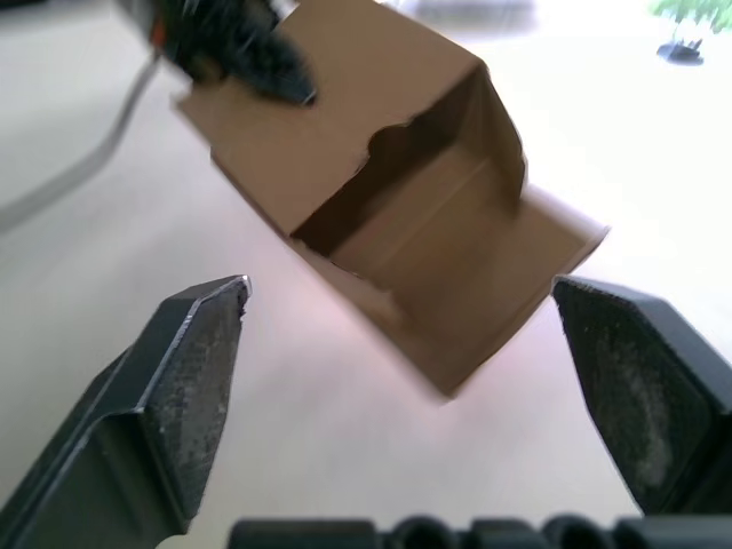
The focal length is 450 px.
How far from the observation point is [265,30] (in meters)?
0.224

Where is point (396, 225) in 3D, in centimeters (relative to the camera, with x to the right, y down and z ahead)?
(1.5, -2.2, 22.1)

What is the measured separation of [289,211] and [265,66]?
3.23 inches

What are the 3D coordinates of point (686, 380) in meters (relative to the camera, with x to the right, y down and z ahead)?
(0.045, 0.015, 0.062)

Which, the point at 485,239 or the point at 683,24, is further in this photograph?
the point at 683,24

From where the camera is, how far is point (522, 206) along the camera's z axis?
0.207 meters

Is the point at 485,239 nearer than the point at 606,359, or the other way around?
the point at 606,359

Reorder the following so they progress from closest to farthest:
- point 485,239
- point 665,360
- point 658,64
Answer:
point 665,360, point 485,239, point 658,64

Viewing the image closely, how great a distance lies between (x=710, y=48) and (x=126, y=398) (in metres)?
0.590

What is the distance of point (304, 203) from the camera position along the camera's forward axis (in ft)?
0.629

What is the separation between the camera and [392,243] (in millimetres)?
218

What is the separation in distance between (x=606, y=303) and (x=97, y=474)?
0.086 meters

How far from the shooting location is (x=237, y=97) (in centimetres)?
23.0

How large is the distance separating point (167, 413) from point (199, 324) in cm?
1.6

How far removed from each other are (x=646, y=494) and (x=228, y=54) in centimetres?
24.3

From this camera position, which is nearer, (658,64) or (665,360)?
(665,360)

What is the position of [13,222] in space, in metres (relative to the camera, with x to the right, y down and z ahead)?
(-0.253, -0.035, 0.316)

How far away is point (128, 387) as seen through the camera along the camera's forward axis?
61 mm

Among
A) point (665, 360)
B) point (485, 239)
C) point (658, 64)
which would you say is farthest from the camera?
point (658, 64)

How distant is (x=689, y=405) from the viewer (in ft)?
0.202

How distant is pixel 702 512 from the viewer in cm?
6.2

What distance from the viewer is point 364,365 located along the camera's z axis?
0.222 m
